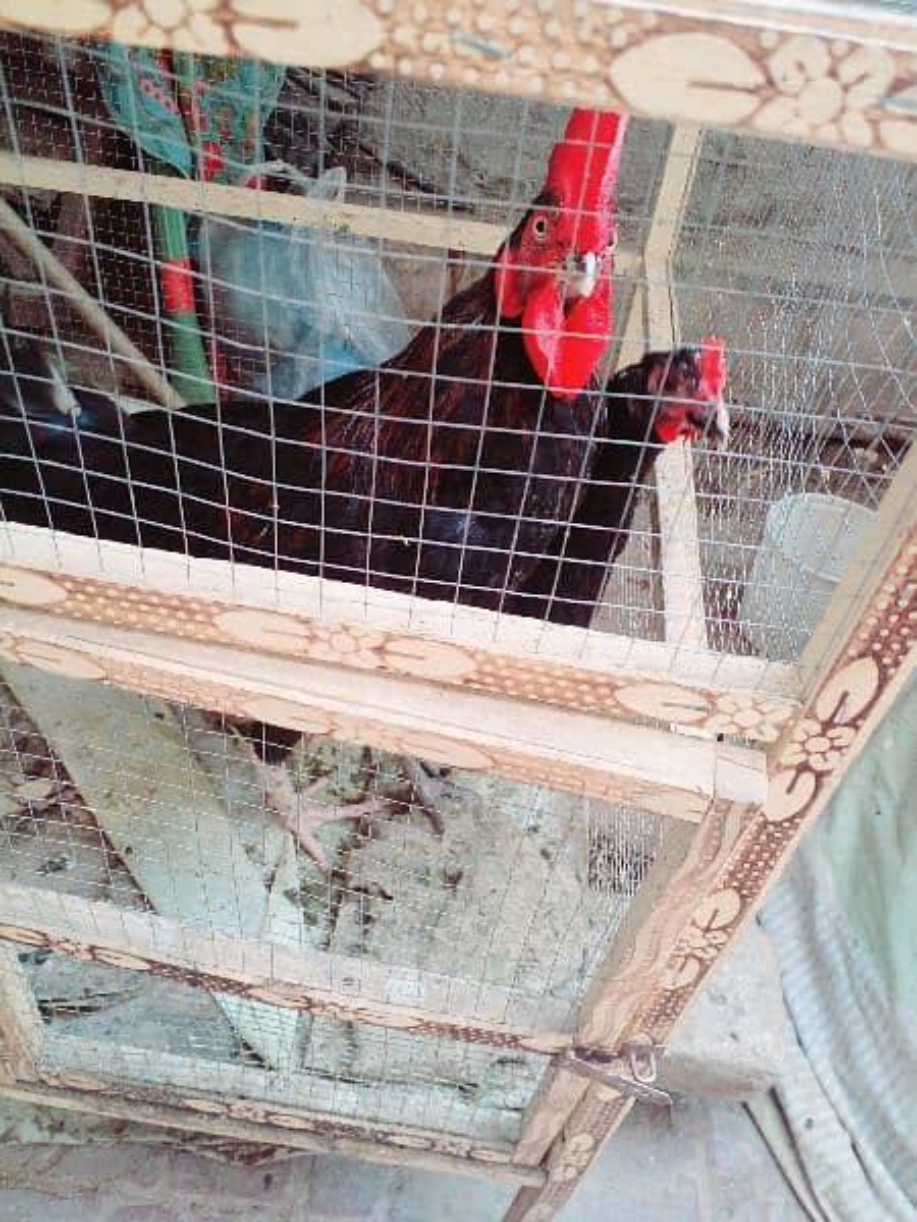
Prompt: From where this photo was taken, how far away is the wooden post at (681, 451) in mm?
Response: 1072

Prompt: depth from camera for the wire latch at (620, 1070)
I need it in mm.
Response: 987

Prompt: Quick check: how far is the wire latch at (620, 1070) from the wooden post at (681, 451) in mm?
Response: 453

